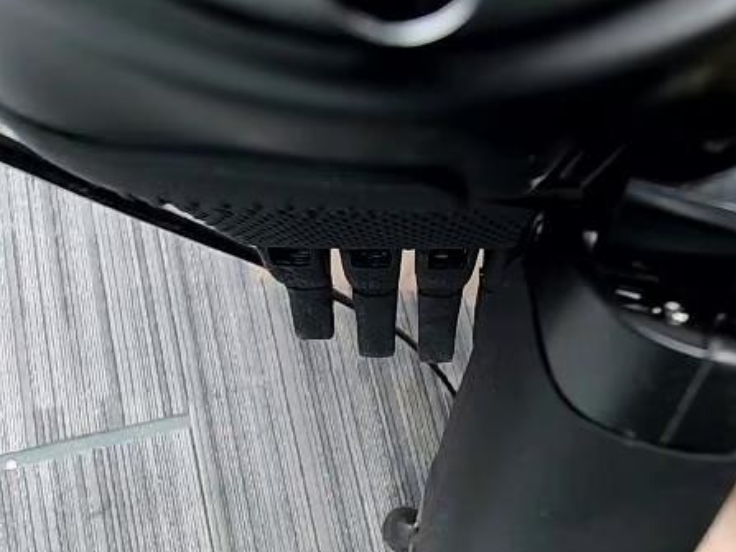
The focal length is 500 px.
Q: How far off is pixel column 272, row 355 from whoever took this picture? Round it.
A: 61 cm.
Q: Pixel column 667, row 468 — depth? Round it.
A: Somewhere near 6 cm.
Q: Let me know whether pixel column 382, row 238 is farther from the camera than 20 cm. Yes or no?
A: No.
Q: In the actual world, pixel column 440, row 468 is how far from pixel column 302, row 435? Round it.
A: Somewhere around 52 cm.
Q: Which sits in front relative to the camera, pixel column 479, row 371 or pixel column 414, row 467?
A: Closer: pixel column 479, row 371
